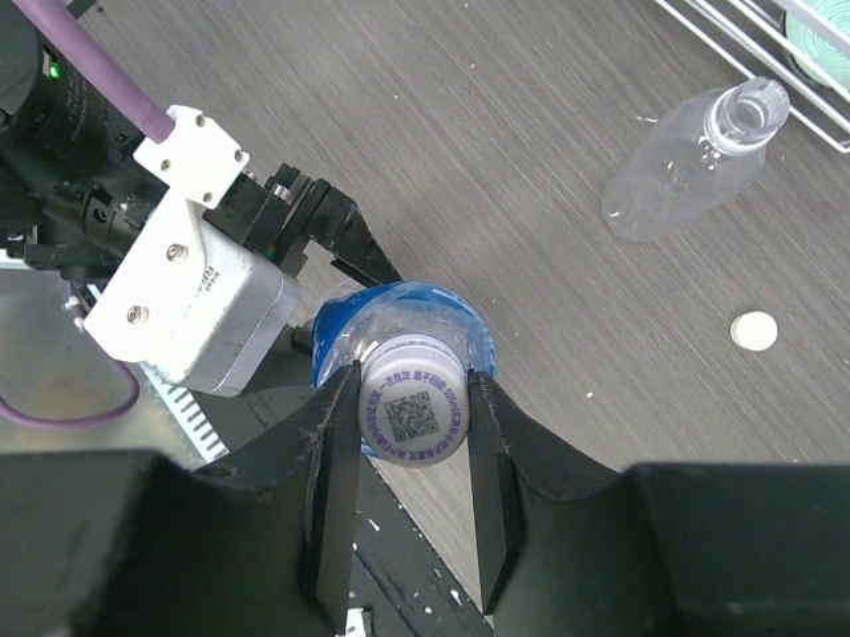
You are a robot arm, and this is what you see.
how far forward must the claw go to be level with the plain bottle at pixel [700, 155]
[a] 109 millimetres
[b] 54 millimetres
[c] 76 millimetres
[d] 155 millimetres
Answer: d
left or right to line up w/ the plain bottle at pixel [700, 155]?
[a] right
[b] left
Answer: a
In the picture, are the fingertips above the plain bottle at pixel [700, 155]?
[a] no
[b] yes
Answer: a
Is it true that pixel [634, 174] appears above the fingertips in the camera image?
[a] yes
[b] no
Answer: a
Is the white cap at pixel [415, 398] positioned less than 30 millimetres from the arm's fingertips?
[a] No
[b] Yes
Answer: b
